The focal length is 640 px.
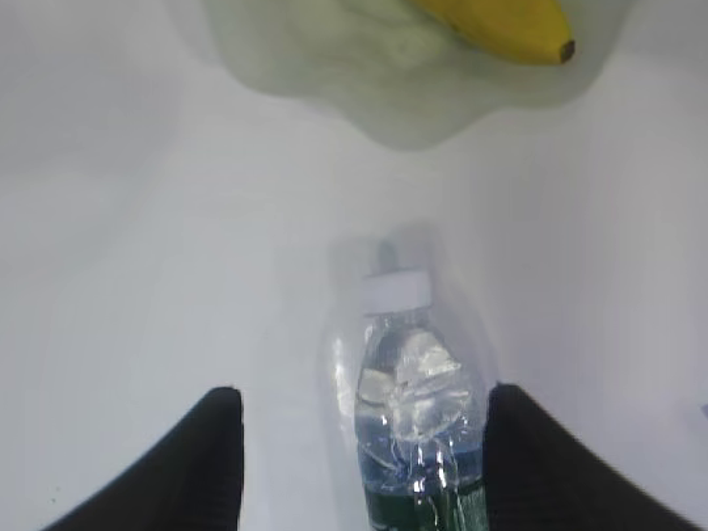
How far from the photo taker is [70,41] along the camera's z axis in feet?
1.039

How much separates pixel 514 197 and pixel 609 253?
0.055 metres

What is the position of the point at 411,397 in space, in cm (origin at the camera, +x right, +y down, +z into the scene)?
(2.5, 5.8, 28.4)

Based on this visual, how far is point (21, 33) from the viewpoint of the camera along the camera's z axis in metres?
0.316

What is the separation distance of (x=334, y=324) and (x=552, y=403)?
11.8 cm

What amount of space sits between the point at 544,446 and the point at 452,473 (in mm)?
193

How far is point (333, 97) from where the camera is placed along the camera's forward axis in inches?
12.53

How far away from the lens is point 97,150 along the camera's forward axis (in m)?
0.321

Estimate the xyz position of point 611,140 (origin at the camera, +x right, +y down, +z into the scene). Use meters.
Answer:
(0.127, -0.061, 0.319)

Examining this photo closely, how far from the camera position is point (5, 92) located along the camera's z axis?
319mm

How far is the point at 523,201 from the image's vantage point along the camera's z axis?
12.67 inches

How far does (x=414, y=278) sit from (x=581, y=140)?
111mm

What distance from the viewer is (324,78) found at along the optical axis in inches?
12.49

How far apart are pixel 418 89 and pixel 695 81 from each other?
0.134 metres

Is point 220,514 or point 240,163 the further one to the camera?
point 240,163

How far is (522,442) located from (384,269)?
229mm

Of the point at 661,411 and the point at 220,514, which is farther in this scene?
the point at 661,411

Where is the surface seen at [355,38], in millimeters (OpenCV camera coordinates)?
(1, -110, 314)

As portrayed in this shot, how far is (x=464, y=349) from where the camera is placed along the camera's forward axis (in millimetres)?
328

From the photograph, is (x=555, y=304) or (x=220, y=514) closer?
(x=220, y=514)

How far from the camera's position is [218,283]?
1.071 ft
